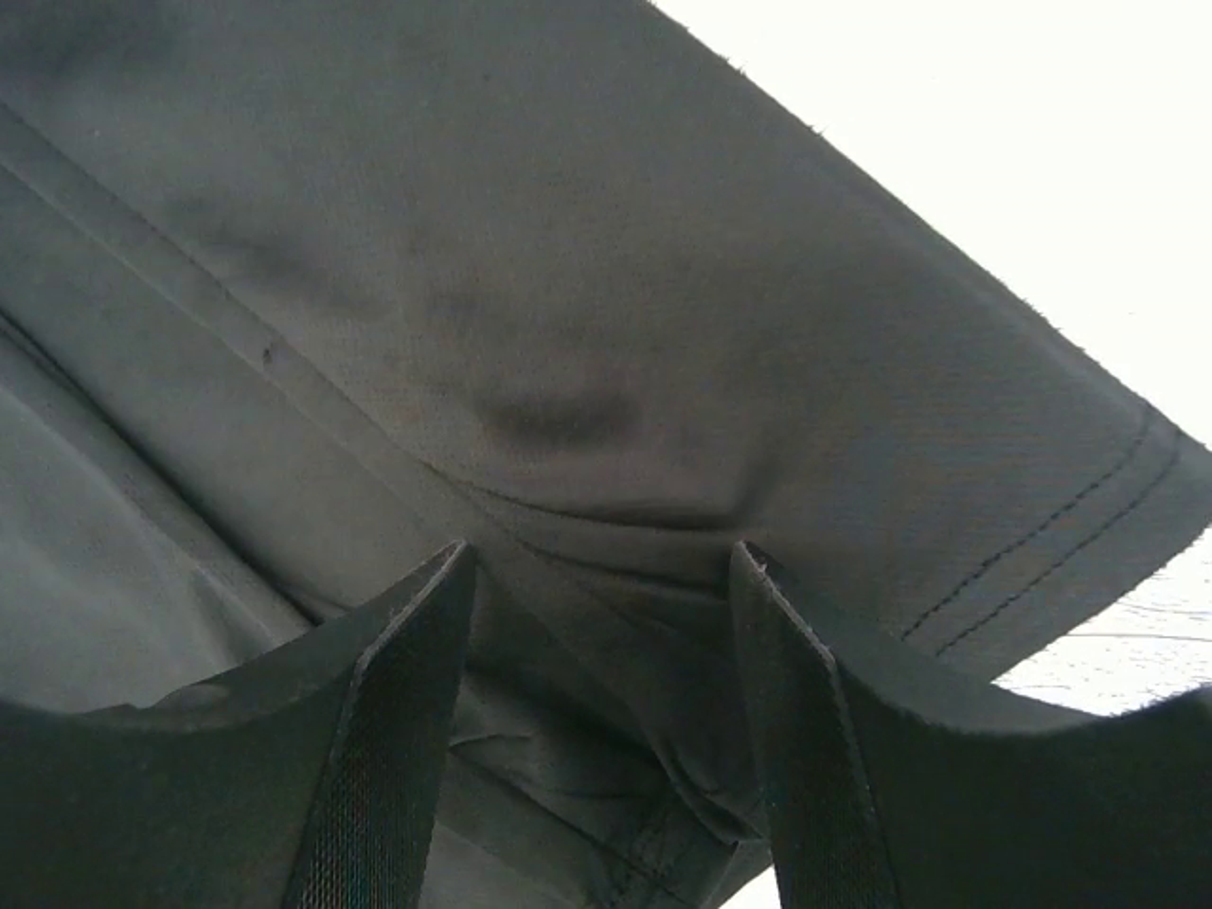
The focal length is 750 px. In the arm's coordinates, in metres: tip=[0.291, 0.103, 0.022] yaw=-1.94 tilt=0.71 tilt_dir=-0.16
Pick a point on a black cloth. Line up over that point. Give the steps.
Black cloth: pixel (375, 283)
Going straight down, the gripper lands at: (610, 542)
Gap right in the image ≈ -0.054 m
Gap up in the image ≈ 0.055 m
Image right, in the arm's axes = (cos(yaw), sin(yaw)) = (cos(-1.94), sin(-1.94)) = (-0.361, -0.933)
Image up, in the arm's axes = (-sin(yaw), cos(yaw)) = (0.933, -0.361)
Move = gap right × image right + gap up × image up = -0.054 × (-0.361, -0.933) + 0.055 × (0.933, -0.361) = (0.071, 0.031) m
New position = tip + move = (0.291, 0.103) + (0.071, 0.031) = (0.362, 0.134) m
Length of the move = √(0.071² + 0.031²) = 0.077 m
Lined up before the move (within 0.02 m)? 0.077 ≥ 0.02, so no
